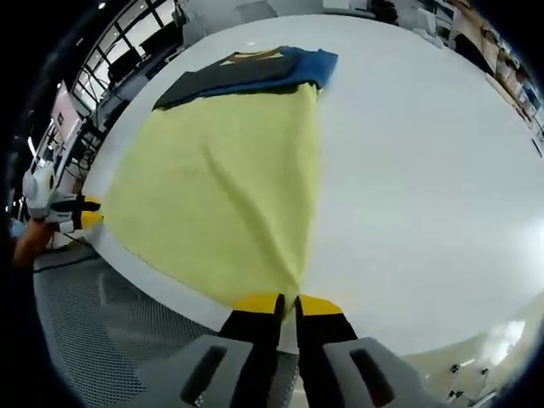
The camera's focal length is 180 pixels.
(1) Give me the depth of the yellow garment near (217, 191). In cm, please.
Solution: 15.7
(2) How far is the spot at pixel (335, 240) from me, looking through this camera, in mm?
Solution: 126
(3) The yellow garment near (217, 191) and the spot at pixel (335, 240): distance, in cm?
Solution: 11.1
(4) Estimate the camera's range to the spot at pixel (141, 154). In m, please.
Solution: 0.216
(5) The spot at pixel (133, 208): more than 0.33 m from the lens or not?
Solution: No.
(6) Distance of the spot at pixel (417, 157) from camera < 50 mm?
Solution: No.
